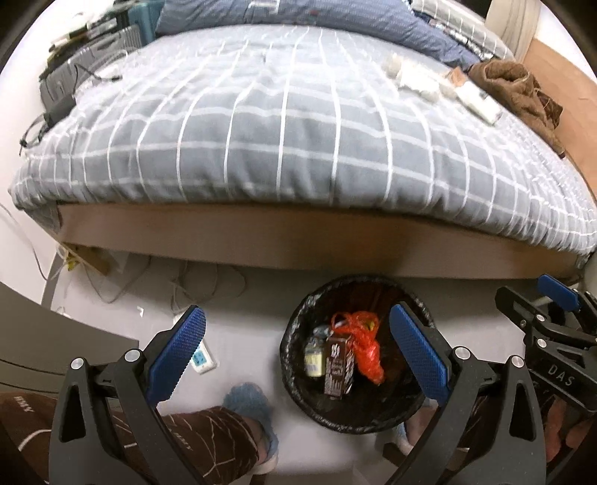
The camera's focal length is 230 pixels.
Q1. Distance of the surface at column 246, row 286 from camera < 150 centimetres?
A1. Yep.

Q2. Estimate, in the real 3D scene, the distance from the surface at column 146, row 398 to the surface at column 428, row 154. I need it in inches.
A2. 10.2 inches.

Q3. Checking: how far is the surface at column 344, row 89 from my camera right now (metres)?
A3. 0.208 metres.

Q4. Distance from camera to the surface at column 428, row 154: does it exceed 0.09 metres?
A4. Yep.

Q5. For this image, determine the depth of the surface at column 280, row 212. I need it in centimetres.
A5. 25.5 centimetres.

